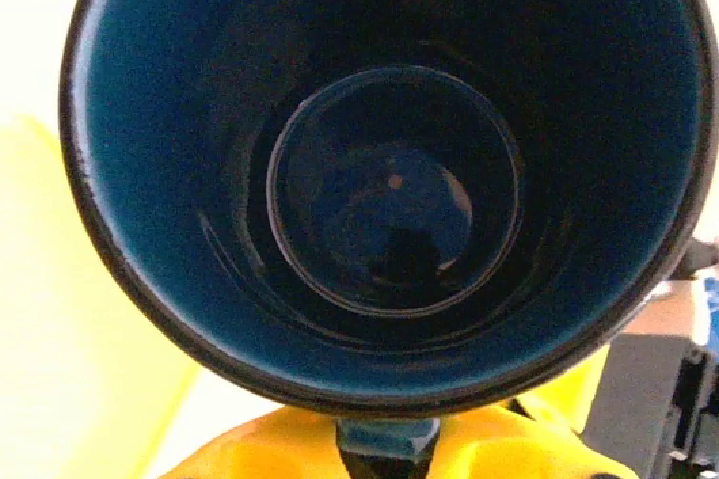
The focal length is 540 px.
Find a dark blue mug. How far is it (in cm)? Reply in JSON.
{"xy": [390, 143], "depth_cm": 13.2}
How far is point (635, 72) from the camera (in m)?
0.082
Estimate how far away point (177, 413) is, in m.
0.444
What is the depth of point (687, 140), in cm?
7.0
